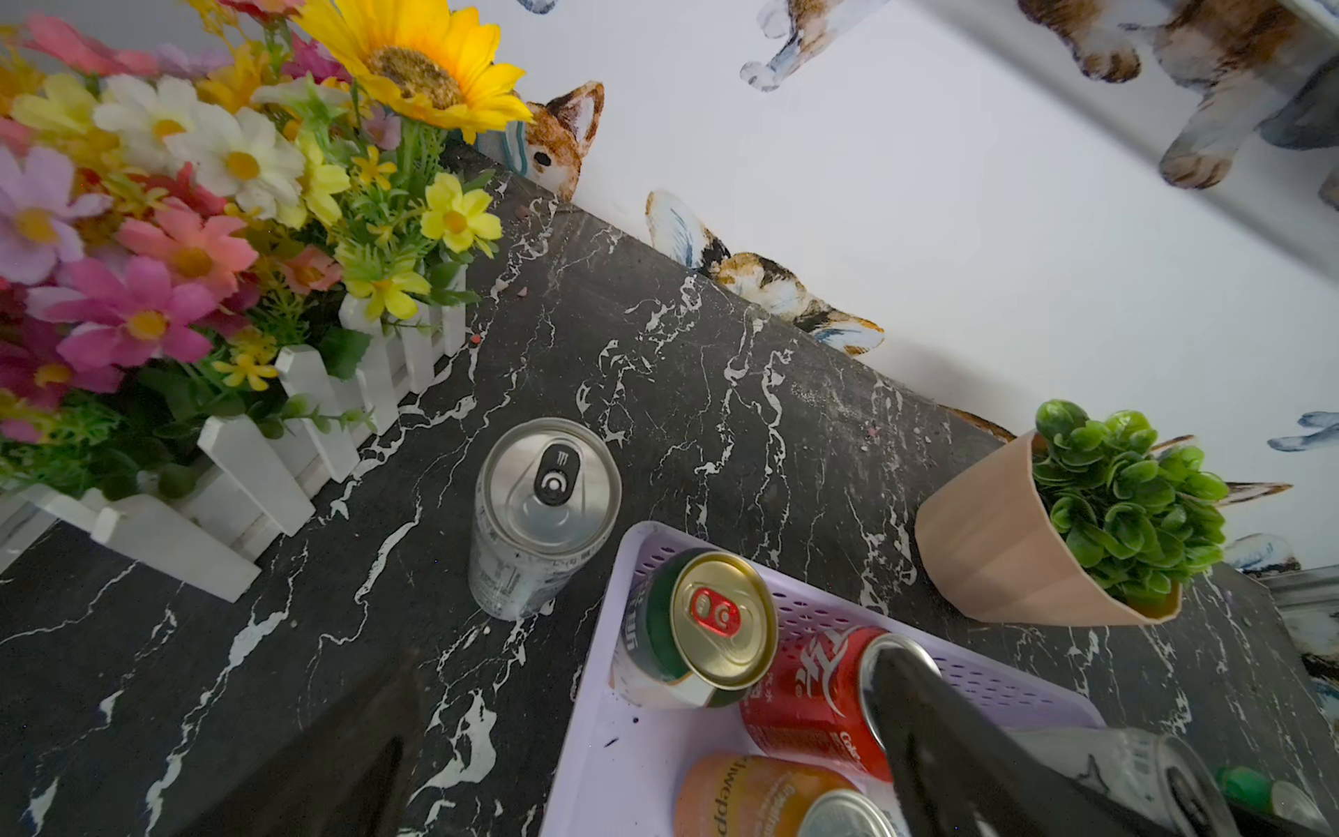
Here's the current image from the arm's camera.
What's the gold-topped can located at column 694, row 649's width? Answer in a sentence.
The gold-topped can located at column 694, row 649 measures 74 mm across.
